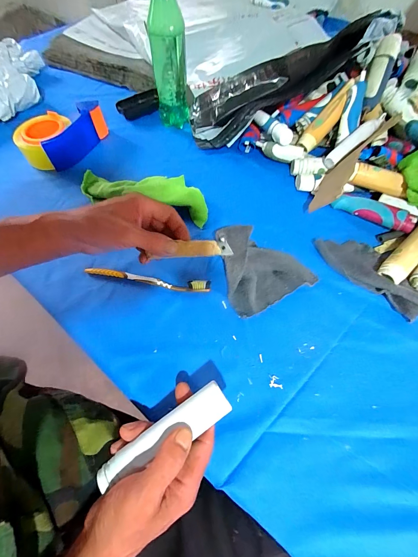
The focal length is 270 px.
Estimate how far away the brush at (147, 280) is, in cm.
38.6
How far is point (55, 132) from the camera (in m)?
0.49
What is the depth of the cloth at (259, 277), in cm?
38.9
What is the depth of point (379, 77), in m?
0.47
